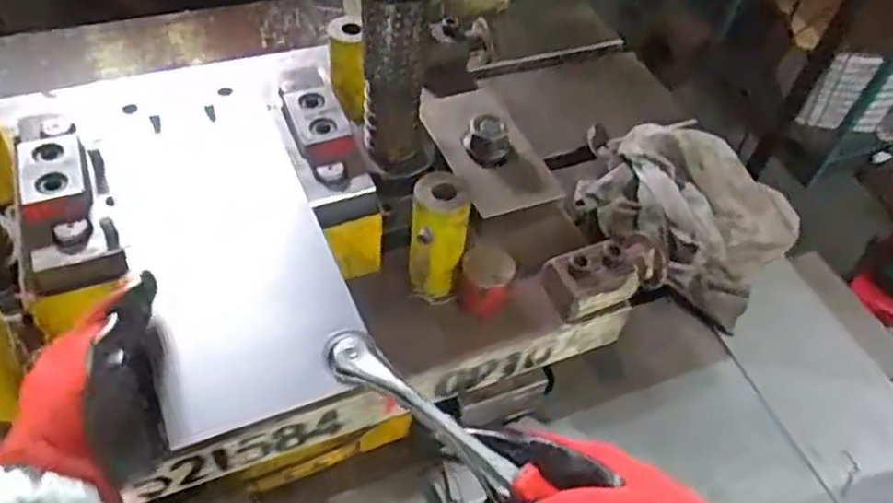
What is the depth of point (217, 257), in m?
0.466
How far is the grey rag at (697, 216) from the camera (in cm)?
78.5
